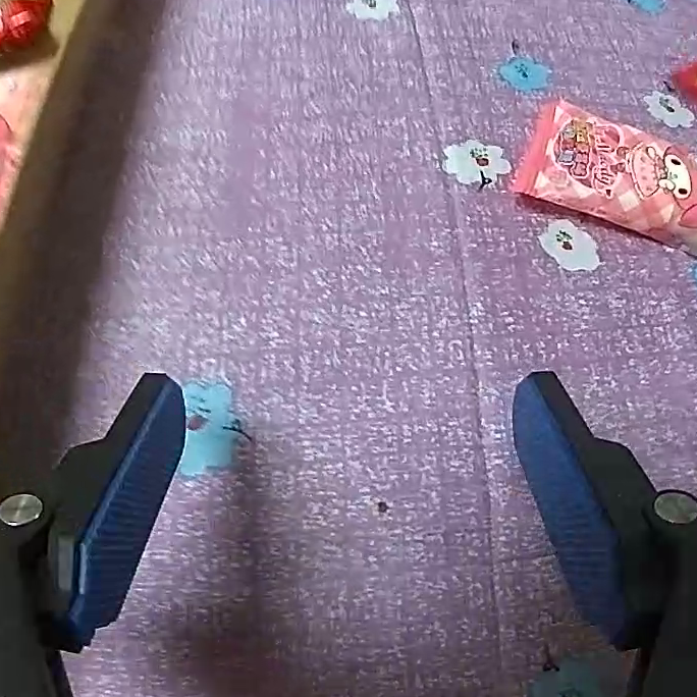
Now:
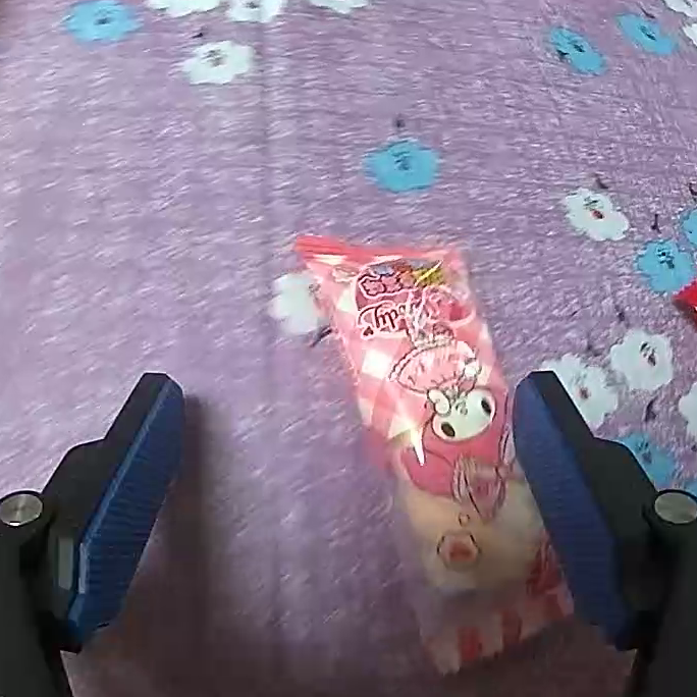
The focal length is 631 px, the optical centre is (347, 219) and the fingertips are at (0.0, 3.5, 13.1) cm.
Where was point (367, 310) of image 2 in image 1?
[514, 168]
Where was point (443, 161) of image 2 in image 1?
[552, 71]
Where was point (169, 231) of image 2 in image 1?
[359, 118]
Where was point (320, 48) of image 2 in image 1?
out of view
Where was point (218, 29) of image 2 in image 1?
out of view
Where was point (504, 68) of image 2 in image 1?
[587, 9]
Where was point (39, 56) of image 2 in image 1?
[225, 4]
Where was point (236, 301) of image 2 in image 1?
[418, 162]
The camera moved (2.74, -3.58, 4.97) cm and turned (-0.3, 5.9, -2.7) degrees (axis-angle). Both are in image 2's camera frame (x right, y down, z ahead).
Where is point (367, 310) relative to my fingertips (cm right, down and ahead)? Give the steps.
Match in image 1: (514, 168)
Lens distortion: small
Without the rotation = (514, 168) rotated by (0.3, -5.9, 2.7) degrees = (448, 172)
Shift in y = 172 − 310 = -138 px
Pixels from centre = 172 − 219 = -47 px
Depth = (focal length × move down − pixels from centre × move ahead) ÷ shift = (631 × (-3.58) − (-47) × 4.97) ÷ (-138) = (-2258.98 − (-233.59)) ÷ (-138) = -2025.39 ÷ (-138) = 14.7 cm
Right of the camera = (x − centre x) × depth ÷ focal length = (367 − 347) × 14.7 ÷ 631 = 0.5 cm
Down from the camera = (y − centre y) × depth ÷ focal length = (310 − 219) × 14.7 ÷ 631 = 2.1 cm
From the fingertips = (right, down, depth) − fingertips = (0.5, 2.1, 14.7) − (0.0, 3.5, 13.1) = (0.5, -1.4, 1.6) cm
Between the fingers? no
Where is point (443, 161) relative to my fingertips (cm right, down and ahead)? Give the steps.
Match in image 1: (552, 71)
Lens distortion: too large to triangulate
Depth ≈ 17.2 cm
Right of the camera = (x − centre x) × depth ÷ focal length = (443 − 347) × 17.2 ÷ 631 = 2.6 cm
Down from the camera = (y − centre y) × depth ÷ focal length = (161 − 219) × 17.2 ÷ 631 = -1.6 cm
From the fingertips = (right, down, depth) − fingertips = (2.6, -1.6, 17.2) − (0.0, 3.5, 13.1) = (2.6, -5.1, 4.1) cm
Between the fingers? no
